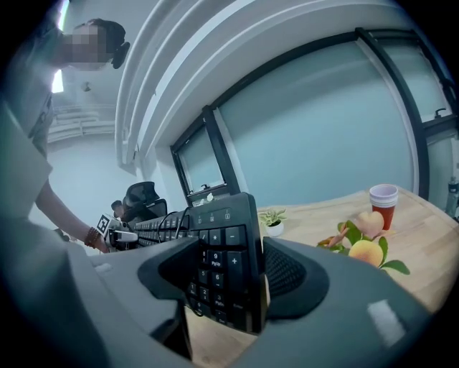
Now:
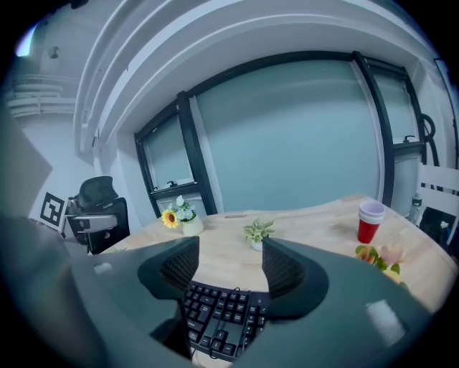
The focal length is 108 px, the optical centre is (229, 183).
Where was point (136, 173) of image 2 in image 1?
[174, 179]
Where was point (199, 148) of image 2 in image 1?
[226, 153]
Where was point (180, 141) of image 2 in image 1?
[209, 149]
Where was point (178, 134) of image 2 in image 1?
[208, 142]
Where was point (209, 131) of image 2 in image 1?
[234, 137]
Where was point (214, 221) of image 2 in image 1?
hidden
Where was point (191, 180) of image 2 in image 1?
[222, 182]
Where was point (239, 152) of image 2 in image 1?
[263, 153]
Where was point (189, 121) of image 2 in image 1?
[215, 130]
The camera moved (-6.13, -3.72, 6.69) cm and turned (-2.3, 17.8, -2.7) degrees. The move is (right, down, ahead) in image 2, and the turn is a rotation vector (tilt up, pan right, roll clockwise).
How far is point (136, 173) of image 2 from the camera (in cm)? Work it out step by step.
In image 1: (174, 179)
Lens distortion: too large to triangulate
Estimated depth ≈ 112.6 cm
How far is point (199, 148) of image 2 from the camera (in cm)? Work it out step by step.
In image 1: (226, 153)
Lens distortion: small
Without the rotation = (226, 153) rotated by (2.3, -17.8, 2.7) degrees = (192, 145)
Disparity in x = 192 - 199 = -7 px, too small to triangulate
Estimated depth ≈ 90.8 cm
